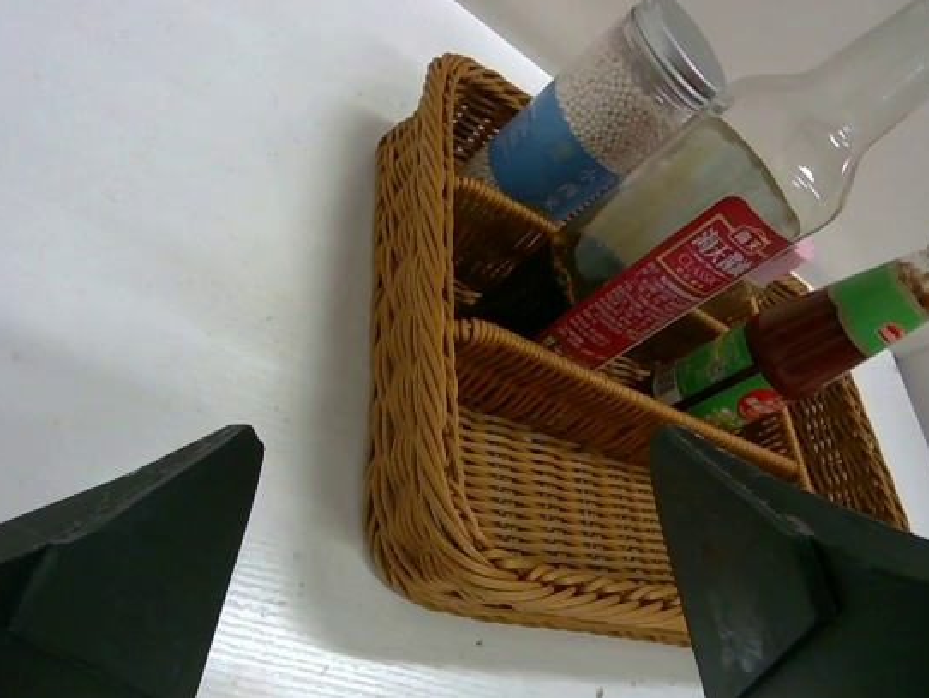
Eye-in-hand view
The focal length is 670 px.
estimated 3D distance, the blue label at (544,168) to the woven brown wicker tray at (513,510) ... 167 mm
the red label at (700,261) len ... 100 mm
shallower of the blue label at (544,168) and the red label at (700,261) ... The red label
